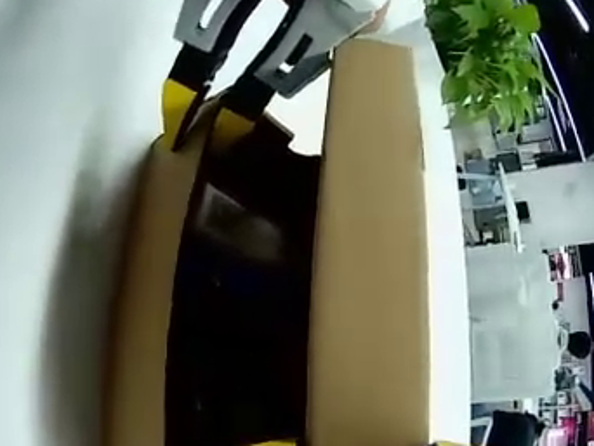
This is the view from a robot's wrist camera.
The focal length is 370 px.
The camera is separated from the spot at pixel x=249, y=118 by 19.9 cm.
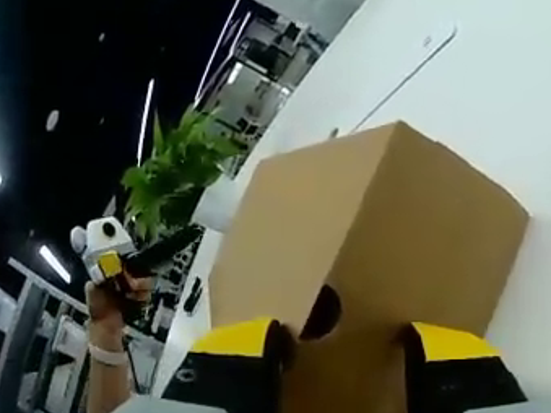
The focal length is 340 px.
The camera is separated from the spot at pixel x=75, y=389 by 197.7 cm.
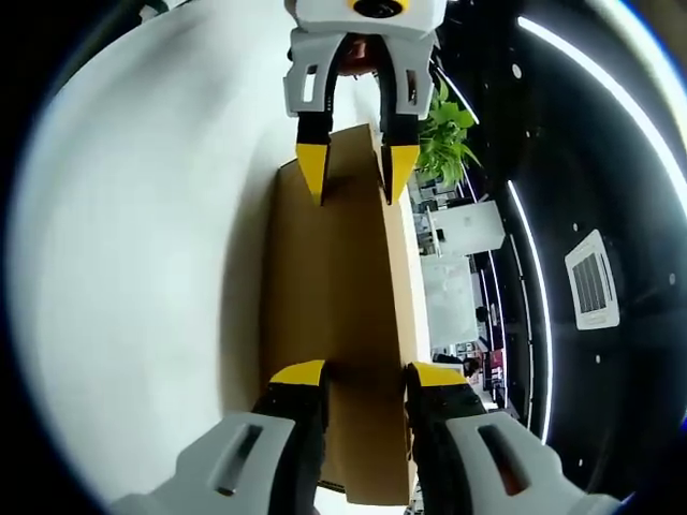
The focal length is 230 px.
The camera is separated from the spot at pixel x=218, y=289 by 14.1 cm.
